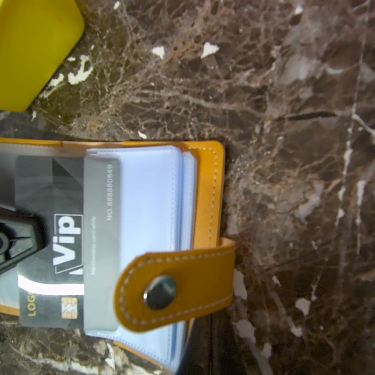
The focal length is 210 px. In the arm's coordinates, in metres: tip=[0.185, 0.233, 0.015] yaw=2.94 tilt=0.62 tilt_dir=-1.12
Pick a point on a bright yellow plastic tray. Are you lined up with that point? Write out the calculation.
Bright yellow plastic tray: at (9, 71)
Spot straight below the gripper: (212, 309)
Offset right in the image ≈ -0.108 m
Offset up in the image ≈ 0.116 m
Image right, in the arm's axes = (cos(yaw), sin(yaw)) = (cos(2.94), sin(2.94)) = (-0.980, 0.200)
Image up, in the arm's axes = (-sin(yaw), cos(yaw)) = (-0.200, -0.980)
Move = offset right × image right + offset up × image up = -0.108 × (-0.980, 0.200) + 0.116 × (-0.200, -0.980) = (0.083, -0.135) m
New position = tip + move = (0.185, 0.233) + (0.083, -0.135) = (0.268, 0.098) m
Length of the move = √(0.083² + (-0.135)²) = 0.158 m
Lined up (within 0.02 m)? 0.158 ≥ 0.02, so no
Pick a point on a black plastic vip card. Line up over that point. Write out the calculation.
Black plastic vip card: at (67, 233)
Spot straight below the gripper: (212, 309)
Offset right in the image ≈ -0.070 m
Offset up in the image ≈ 0.033 m
Image right, in the arm's axes = (cos(yaw), sin(yaw)) = (cos(2.94), sin(2.94)) = (-0.980, 0.200)
Image up, in the arm's axes = (-sin(yaw), cos(yaw)) = (-0.200, -0.980)
Move = offset right × image right + offset up × image up = -0.070 × (-0.980, 0.200) + 0.033 × (-0.200, -0.980) = (0.062, -0.046) m
New position = tip + move = (0.185, 0.233) + (0.062, -0.046) = (0.247, 0.187) m
Length of the move = √(0.062² + (-0.046)²) = 0.077 m
Already lined up (within 0.02 m)? 0.077 ≥ 0.02, so no
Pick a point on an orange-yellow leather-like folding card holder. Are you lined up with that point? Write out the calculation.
Orange-yellow leather-like folding card holder: at (207, 181)
Spot straight below the gripper: (212, 309)
Offset right in the image ≈ 0.002 m
Offset up in the image ≈ 0.056 m
Image right, in the arm's axes = (cos(yaw), sin(yaw)) = (cos(2.94), sin(2.94)) = (-0.980, 0.200)
Image up, in the arm's axes = (-sin(yaw), cos(yaw)) = (-0.200, -0.980)
Move = offset right × image right + offset up × image up = 0.002 × (-0.980, 0.200) + 0.056 × (-0.200, -0.980) = (-0.013, -0.054) m
New position = tip + move = (0.185, 0.233) + (-0.013, -0.054) = (0.172, 0.179) m
Length of the move = √((-0.013)² + (-0.054)²) = 0.056 m
Lined up (within 0.02 m)? 0.056 ≥ 0.02, so no
